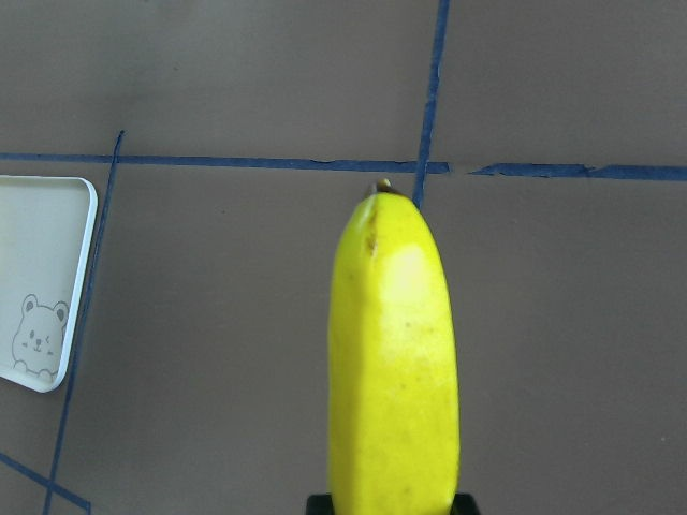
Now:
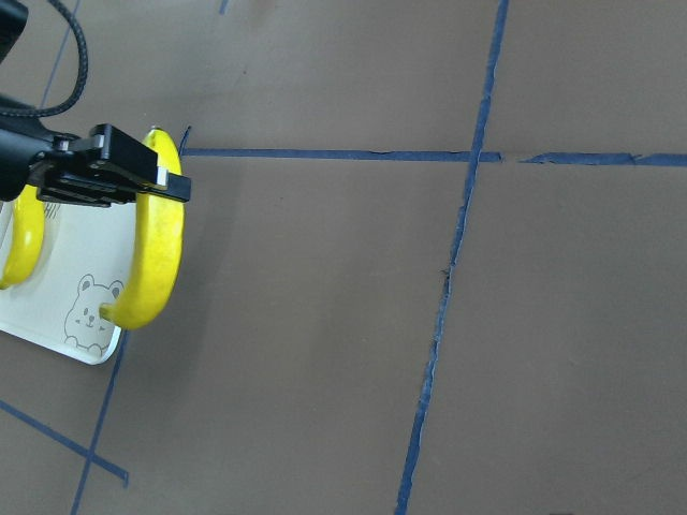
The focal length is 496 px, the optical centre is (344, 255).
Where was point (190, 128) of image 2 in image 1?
[123, 132]
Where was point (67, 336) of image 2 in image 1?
[15, 360]
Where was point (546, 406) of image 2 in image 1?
[502, 437]
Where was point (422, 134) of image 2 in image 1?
[366, 141]
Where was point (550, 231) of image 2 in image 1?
[501, 250]
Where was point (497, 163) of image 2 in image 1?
[445, 174]
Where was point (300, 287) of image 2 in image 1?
[248, 309]
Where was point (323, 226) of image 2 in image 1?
[268, 244]
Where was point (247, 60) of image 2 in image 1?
[177, 55]
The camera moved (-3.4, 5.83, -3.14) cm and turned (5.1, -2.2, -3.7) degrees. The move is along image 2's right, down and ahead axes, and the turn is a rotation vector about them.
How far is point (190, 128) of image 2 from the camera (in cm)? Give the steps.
Same point in image 1: (123, 132)
Lens distortion: small
With the camera's turn undone = (123, 132) rotated by (-5.1, 2.2, 3.7) degrees = (156, 167)
Parallax in y = 167 - 128 = 39 px
Pixels from centre = 167 - 255 = -88 px
Depth = (focal length * move down - pixels from centre * move ahead) / parallax = (496 * 5.83 - (-88) * (-3.14)) / 39 = (2891.68 - 276.32) / 39 = 2615.36 / 39 = 67.1 cm
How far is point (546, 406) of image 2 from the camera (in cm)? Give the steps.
Same point in image 1: (502, 437)
Lens distortion: small
With the camera's turn undone = (502, 437) rotated by (-5.1, 2.2, 3.7) degrees = (516, 503)
Parallax in y = 503 - 406 = 97 px
Pixels from centre = 503 - 255 = 248 px
Depth = (focal length * move down - pixels from centre * move ahead) / parallax = (496 * 5.83 - 248 * (-3.14)) / 97 = (2891.68 - (-778.72)) / 97 = 3670.4 / 97 = 37.8 cm
